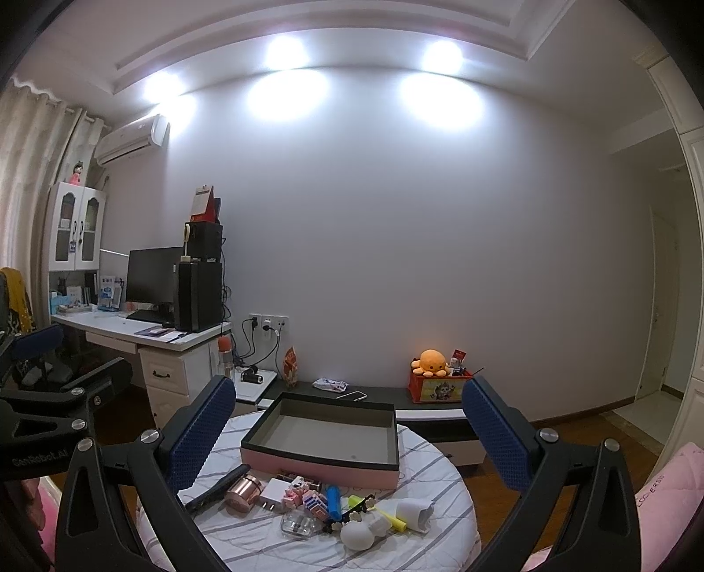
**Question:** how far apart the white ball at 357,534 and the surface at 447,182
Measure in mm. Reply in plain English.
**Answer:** A straight line from the white ball at 357,534 to the surface at 447,182 would be 1665 mm long.

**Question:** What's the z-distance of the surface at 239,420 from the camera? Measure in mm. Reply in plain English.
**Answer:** From where the picture was taken, the surface at 239,420 is about 567 mm away.

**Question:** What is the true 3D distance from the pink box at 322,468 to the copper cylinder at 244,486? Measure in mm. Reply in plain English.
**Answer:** The distance from the pink box at 322,468 to the copper cylinder at 244,486 is 135 mm.

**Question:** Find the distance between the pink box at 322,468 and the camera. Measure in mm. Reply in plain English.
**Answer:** In camera coordinates, the pink box at 322,468 has a depth of 392 mm.

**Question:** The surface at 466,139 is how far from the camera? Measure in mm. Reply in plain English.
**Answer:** From the lens, the surface at 466,139 is about 1398 mm away.

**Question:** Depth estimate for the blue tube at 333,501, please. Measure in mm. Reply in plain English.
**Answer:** Relative to the camera, the blue tube at 333,501 sits at a depth of 321 mm.

